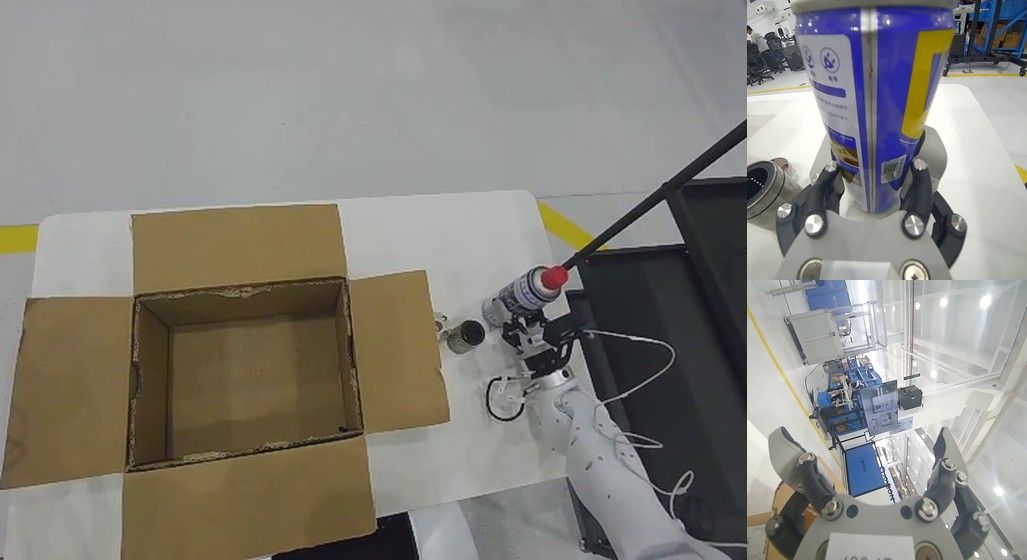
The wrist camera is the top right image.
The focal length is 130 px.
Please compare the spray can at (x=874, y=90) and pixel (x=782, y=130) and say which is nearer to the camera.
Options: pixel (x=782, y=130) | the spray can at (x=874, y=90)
the spray can at (x=874, y=90)
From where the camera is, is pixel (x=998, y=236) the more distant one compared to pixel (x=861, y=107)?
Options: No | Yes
Yes
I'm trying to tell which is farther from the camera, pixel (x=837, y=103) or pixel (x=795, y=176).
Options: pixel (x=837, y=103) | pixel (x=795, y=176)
pixel (x=795, y=176)
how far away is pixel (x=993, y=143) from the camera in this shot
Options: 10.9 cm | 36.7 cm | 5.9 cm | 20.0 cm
20.0 cm
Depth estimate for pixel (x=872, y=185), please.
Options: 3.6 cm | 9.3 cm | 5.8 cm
9.3 cm
